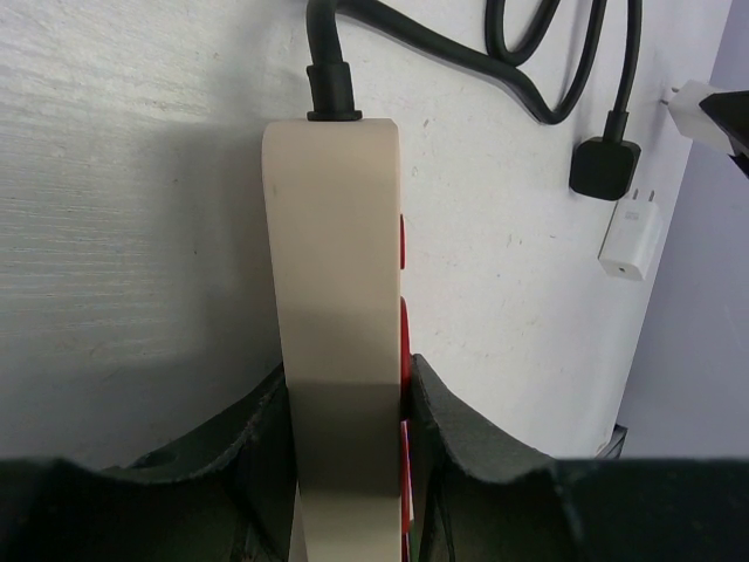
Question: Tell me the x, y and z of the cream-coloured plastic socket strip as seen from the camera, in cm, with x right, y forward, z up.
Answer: [-1.0, 8.9, 2.1]

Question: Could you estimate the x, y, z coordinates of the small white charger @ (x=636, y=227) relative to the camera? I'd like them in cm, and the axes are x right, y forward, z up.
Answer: [20.7, 37.0, 4.7]

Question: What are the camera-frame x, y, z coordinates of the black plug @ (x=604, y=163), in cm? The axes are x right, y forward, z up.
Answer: [13.6, 27.7, 7.4]

